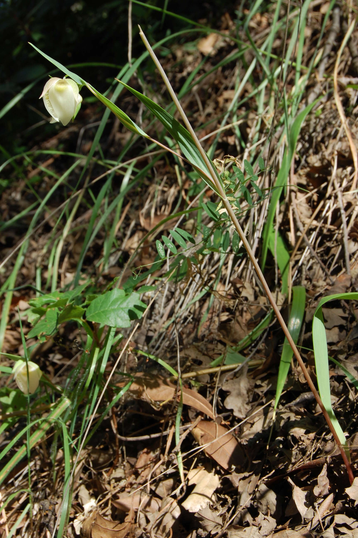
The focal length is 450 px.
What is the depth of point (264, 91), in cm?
38.8
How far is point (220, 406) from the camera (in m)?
0.278
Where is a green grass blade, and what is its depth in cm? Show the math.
Position in the image: (282, 178)
Endpoints: (261, 268), (316, 100)
Size in pixels = sqrt((316 - 261)^2 + (268 - 100)^2) = 177 px
Actual size ≈ 12.1 cm
Distance = focal length * actual size / size in pixels = 450 * 12.1 / 177 = 30.8 cm
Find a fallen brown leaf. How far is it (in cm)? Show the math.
Position in the image: (166, 392)
Endpoints: (117, 383), (211, 406)
Size in pixels = sqrt((211 - 117)^2 + (406 - 383)^2) = 97 px
Actual size ≈ 5.9 cm
Distance = focal length * actual size / size in pixels = 450 * 5.9 / 97 = 27.4 cm
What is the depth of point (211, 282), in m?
0.321
